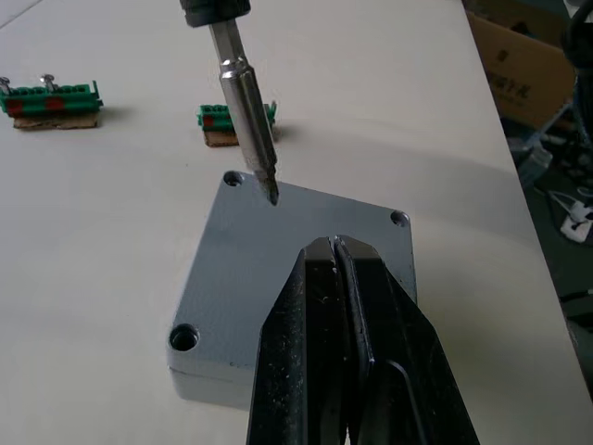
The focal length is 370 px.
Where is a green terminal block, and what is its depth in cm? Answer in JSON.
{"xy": [65, 99], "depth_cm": 20.7}
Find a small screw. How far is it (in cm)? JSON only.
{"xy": [48, 79], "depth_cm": 19.9}
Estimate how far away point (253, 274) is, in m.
0.115
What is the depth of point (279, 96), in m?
0.278
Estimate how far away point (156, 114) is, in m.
0.237
